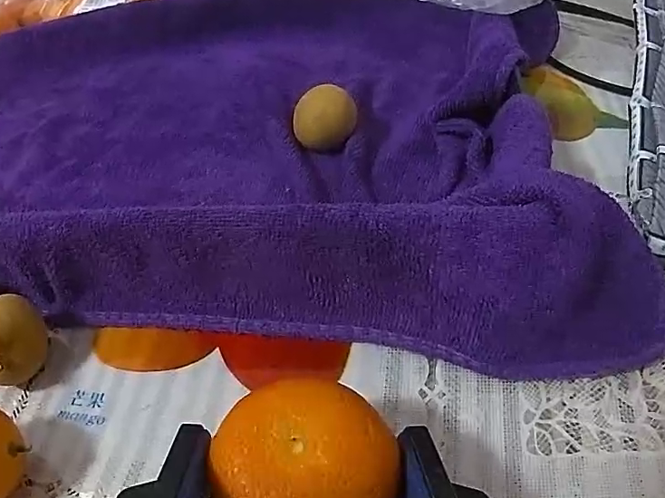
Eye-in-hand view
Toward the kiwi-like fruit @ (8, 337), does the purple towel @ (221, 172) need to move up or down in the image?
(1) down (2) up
1
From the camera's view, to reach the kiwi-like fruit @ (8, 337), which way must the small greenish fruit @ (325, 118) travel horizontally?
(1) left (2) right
1
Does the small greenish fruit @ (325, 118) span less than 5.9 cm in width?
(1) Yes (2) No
1
